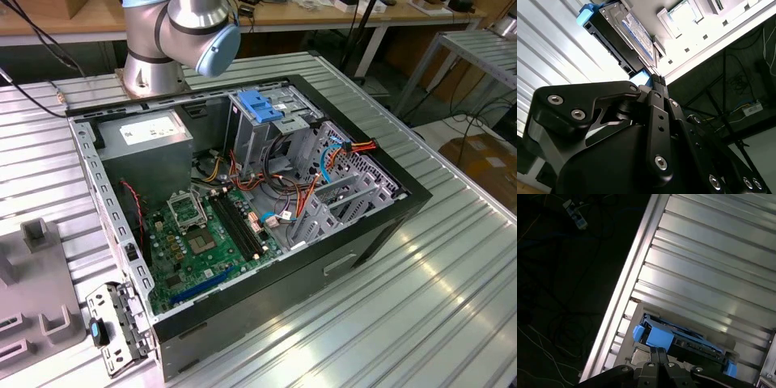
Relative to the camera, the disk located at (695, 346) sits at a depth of 182 millimeters.
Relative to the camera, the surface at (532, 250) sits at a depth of 1154 millimeters.
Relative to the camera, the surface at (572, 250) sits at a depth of 1163 millimeters.
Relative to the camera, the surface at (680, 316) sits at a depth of 335 millimeters.
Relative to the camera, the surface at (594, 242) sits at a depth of 1165 millimeters.
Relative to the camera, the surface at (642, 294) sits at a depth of 337 millimeters.
